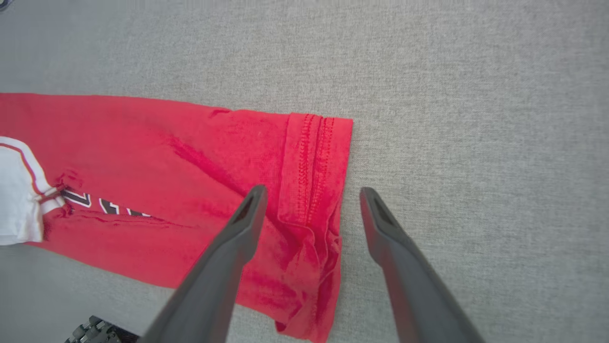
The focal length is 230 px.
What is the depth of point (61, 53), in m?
0.271
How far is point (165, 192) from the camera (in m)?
0.184
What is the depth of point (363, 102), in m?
0.155
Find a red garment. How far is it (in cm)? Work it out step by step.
Location: (168, 157)
Edges: (160, 285), (178, 102)
Apparent span = √((178 - 160)² + (285 - 102)²) = 184 px
Actual span ≈ 14.7 cm
Distance from the camera = focal length · actual span / apparent span = 230 · 14.7 / 184 = 18.4 cm
